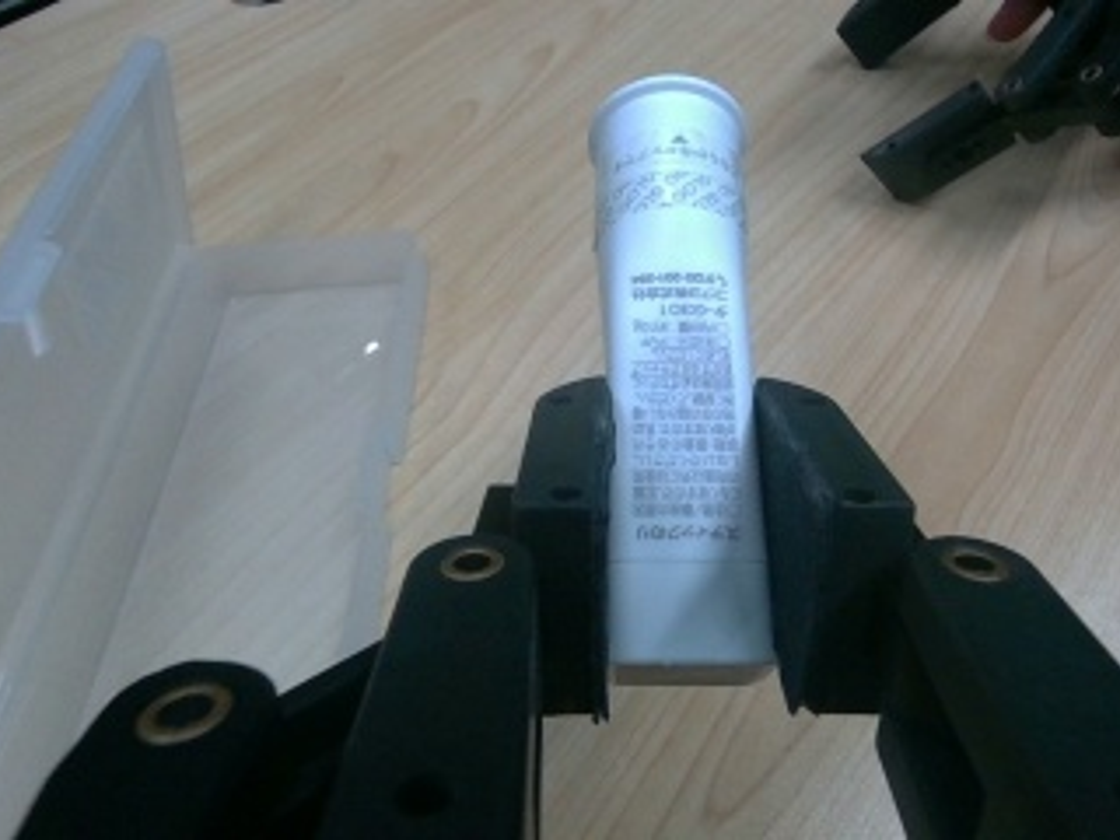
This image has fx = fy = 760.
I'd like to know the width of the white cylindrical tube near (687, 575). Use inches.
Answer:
0.7 inches
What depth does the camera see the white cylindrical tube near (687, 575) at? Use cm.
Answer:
9.2 centimetres
